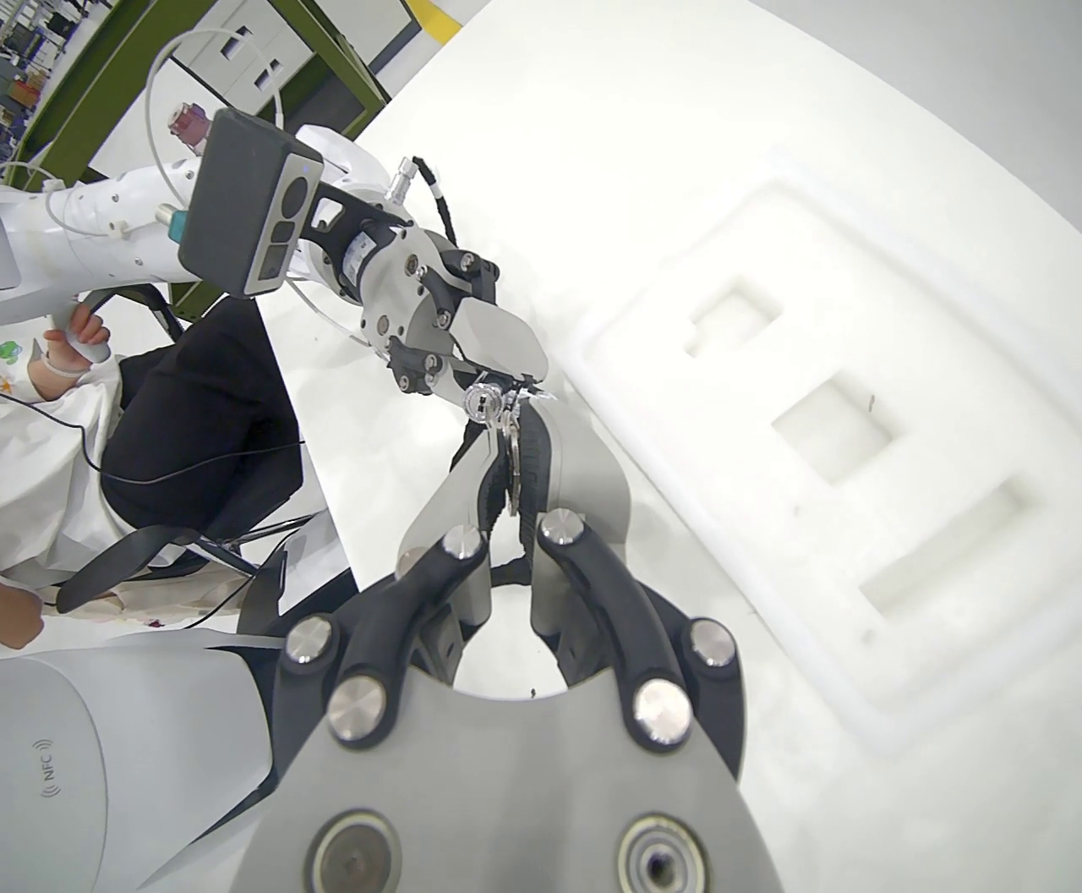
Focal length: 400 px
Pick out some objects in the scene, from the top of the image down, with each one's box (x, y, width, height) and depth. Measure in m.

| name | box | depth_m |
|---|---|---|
| white cabinet | [174, 0, 138, 112] | 1.284 |
| white foam tray | [561, 153, 521, 600] | 0.212 |
| black chair | [56, 284, 256, 330] | 0.663 |

